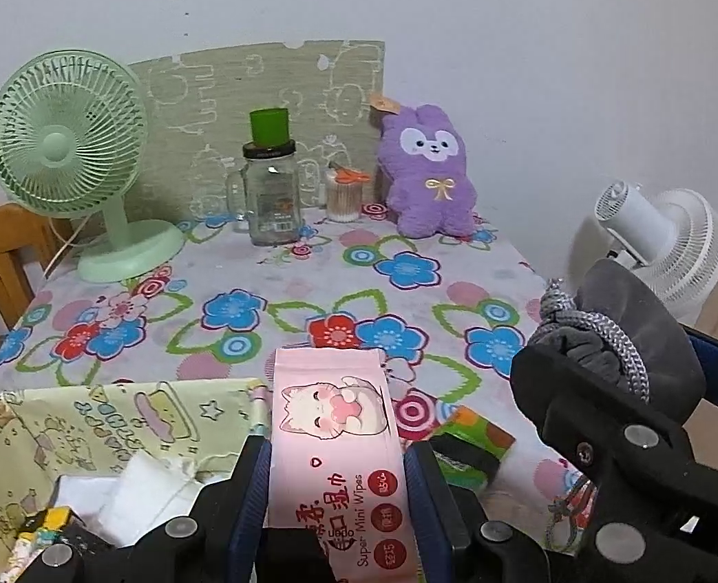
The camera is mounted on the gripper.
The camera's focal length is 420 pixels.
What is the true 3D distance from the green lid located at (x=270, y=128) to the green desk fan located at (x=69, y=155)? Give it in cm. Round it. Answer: Roughly 25 centimetres in a straight line.
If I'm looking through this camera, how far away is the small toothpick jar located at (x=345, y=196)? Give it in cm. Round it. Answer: 63 centimetres from the camera.
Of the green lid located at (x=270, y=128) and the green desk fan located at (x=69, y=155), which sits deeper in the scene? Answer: Probably the green lid.
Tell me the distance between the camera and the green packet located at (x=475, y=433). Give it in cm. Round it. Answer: Its depth is about 29 centimetres.
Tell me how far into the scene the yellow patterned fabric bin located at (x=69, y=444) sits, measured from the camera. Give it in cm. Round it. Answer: About 23 centimetres from the camera.
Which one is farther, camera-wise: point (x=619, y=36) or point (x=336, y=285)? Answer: I'd go with point (x=619, y=36).
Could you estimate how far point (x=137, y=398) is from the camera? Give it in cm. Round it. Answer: Estimated at 22 centimetres.
